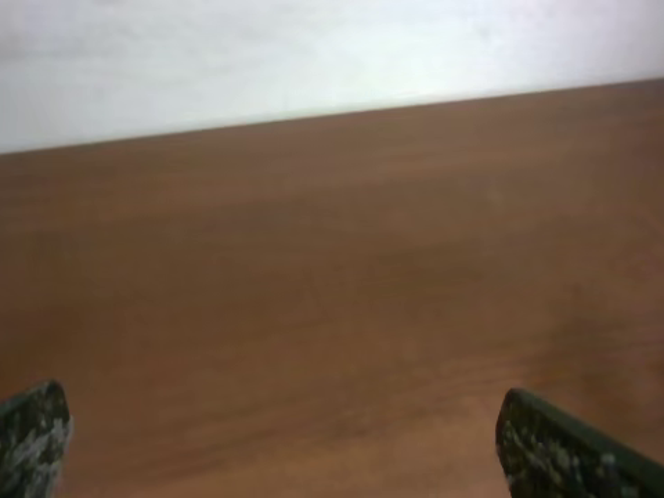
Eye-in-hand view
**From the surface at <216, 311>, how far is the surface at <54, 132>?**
About 337 millimeters.

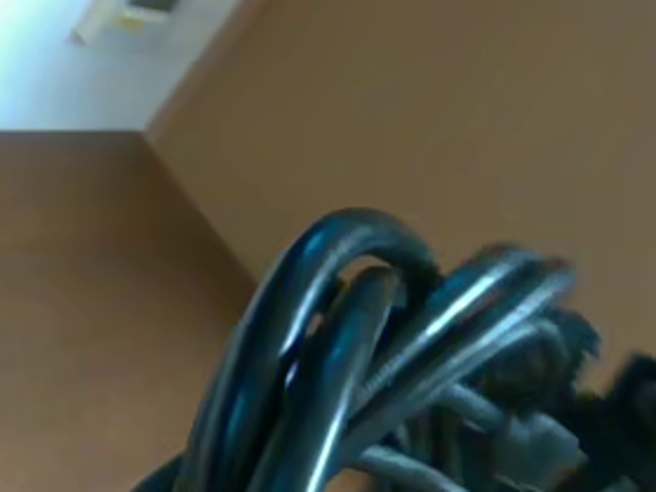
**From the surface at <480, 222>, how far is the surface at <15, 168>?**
About 513 millimeters.

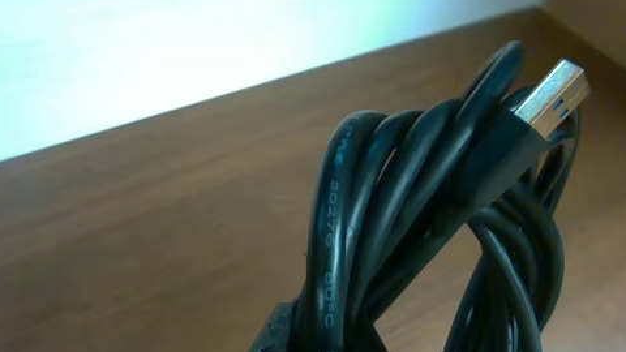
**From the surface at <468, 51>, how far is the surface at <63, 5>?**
About 628 millimeters.

